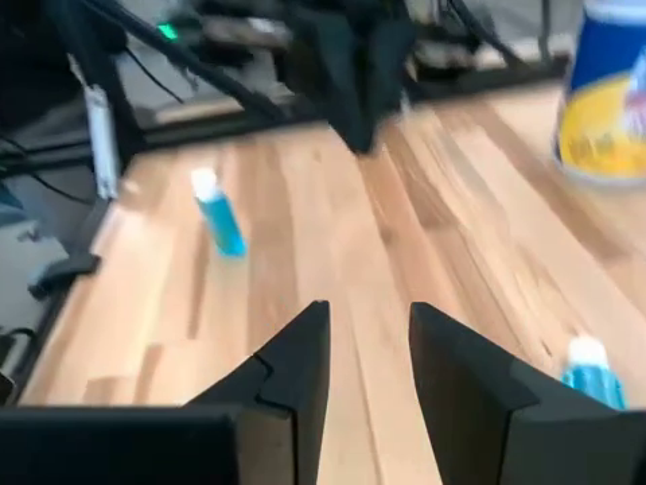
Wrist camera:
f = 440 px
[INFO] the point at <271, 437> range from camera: 0.049 m
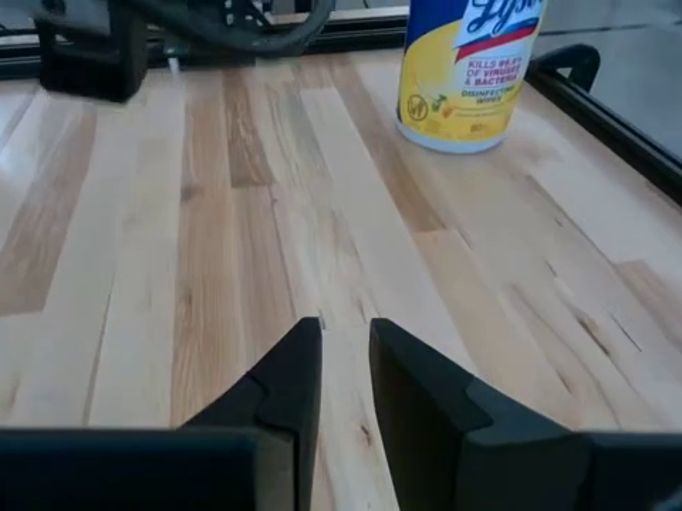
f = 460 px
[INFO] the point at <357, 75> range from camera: 0.574 m
